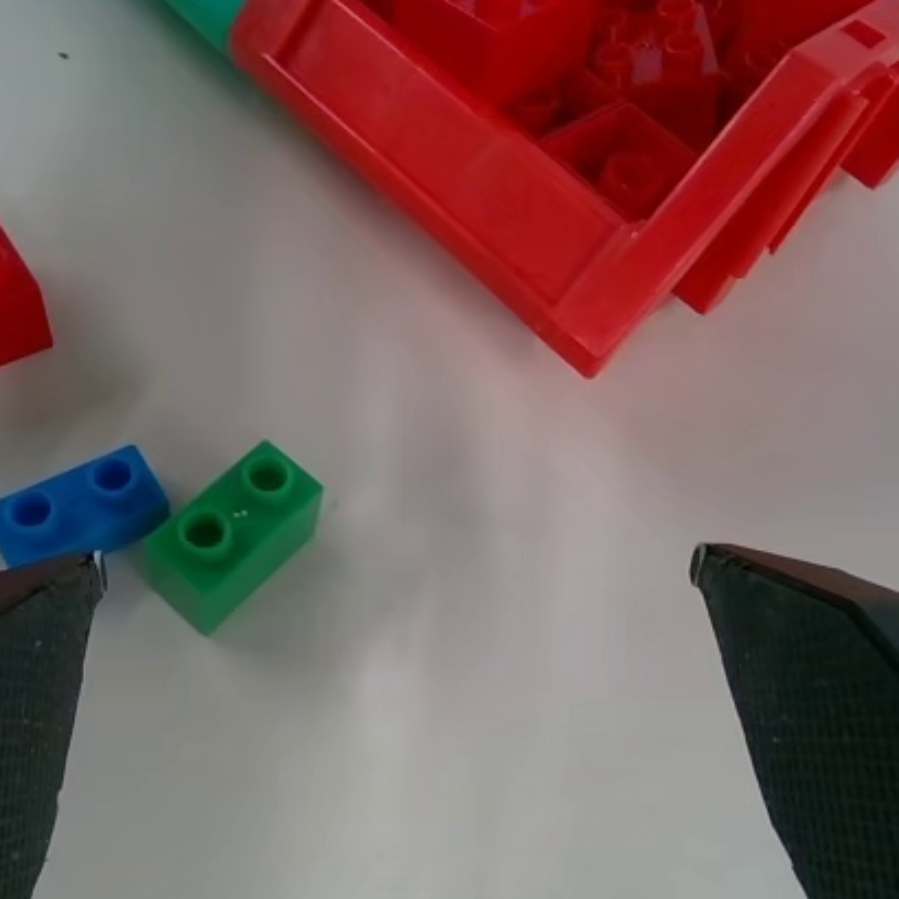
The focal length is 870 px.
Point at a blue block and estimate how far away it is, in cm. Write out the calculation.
Location: (104, 505)
Edge pixels: (1, 548), (156, 483)
Size in the image = √((156 - 1)² + (548 - 483)²) = 168 px
Real size ≈ 3.1 cm
Distance = focal length · real size / size in the image = 870 · 3.1 / 168 = 16.1 cm
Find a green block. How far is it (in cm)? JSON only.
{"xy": [211, 555], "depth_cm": 15.6}
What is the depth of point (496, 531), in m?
0.194
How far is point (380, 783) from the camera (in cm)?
16.3
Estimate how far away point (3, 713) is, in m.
0.074
